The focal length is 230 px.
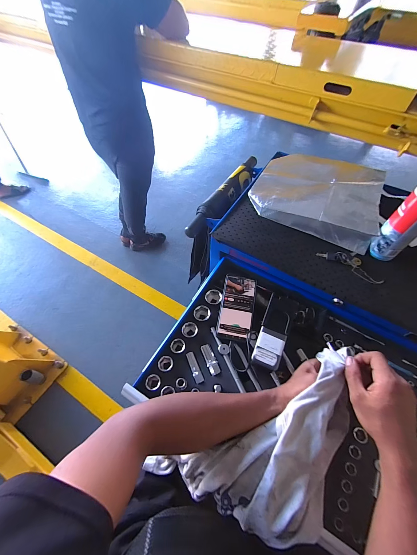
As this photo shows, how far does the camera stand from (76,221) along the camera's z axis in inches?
79.77

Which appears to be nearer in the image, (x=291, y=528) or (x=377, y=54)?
(x=291, y=528)

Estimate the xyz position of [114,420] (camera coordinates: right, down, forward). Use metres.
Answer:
(-0.130, 0.199, 0.315)

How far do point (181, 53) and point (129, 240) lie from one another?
44.11 inches

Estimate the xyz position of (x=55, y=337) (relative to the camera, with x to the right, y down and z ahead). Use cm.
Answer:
(-94.2, 37.3, 140.0)

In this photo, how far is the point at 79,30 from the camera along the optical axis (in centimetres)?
90.3

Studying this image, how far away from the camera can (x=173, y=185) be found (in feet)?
7.752

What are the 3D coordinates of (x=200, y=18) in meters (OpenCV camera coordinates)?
(-0.036, -1.194, 1.047)

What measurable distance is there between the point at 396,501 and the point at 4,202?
303.5cm

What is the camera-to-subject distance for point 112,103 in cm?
112.2

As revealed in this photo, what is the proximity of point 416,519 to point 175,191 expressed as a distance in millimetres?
2457

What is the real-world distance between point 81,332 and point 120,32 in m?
1.512

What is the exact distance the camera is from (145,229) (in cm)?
165.3

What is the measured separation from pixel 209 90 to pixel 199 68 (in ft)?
0.296

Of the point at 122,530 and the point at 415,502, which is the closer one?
the point at 415,502

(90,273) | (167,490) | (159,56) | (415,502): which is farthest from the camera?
(90,273)

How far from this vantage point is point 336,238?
571mm

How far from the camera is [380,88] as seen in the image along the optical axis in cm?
73.2

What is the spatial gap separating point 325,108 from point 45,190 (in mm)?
2555

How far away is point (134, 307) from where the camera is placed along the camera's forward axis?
1504 millimetres

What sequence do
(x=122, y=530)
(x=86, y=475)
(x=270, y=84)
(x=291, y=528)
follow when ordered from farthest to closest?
(x=270, y=84) → (x=122, y=530) → (x=291, y=528) → (x=86, y=475)

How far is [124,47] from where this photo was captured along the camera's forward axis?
1002mm
